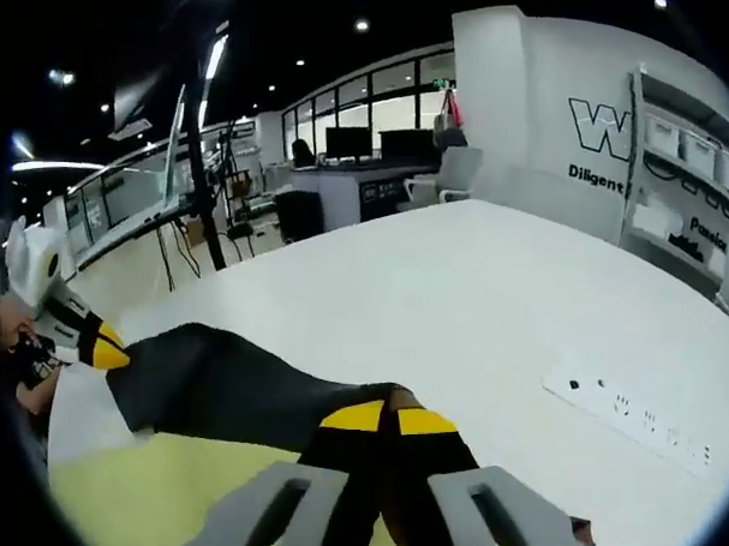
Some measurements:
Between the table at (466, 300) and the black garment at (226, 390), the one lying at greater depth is the table.
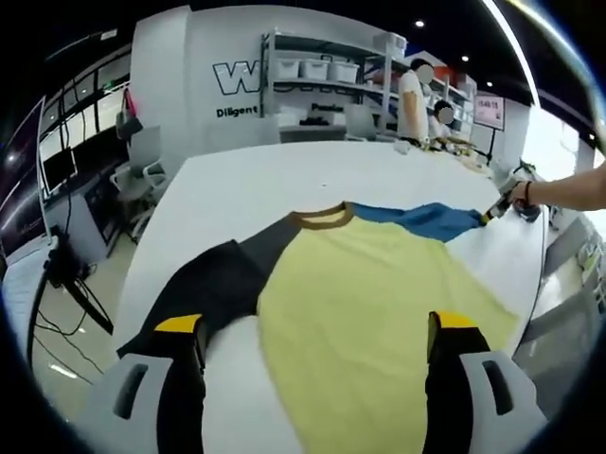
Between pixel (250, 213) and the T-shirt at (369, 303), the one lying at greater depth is pixel (250, 213).
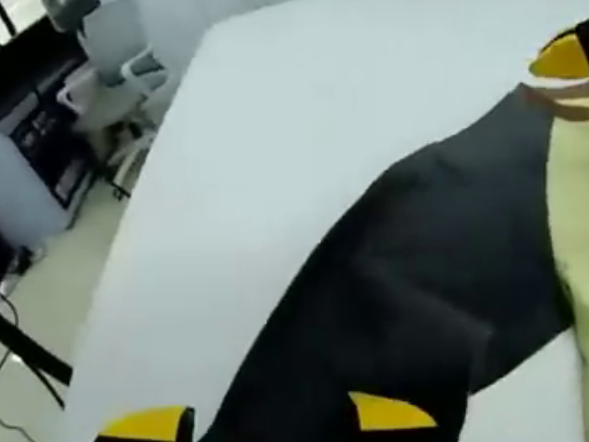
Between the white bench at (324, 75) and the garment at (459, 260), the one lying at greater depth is the white bench.
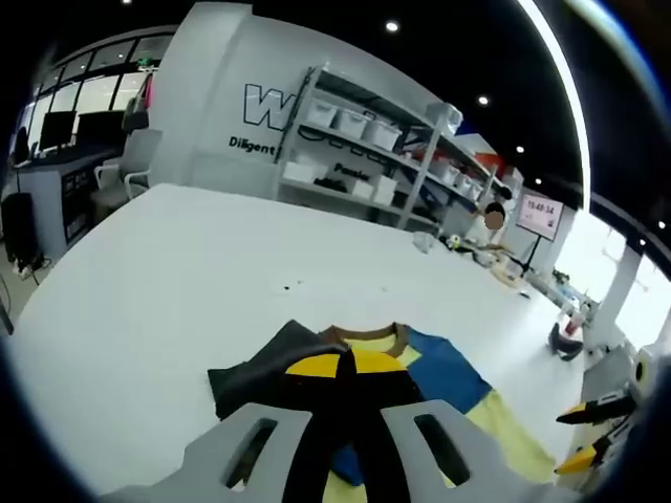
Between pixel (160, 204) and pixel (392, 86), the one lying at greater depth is pixel (392, 86).
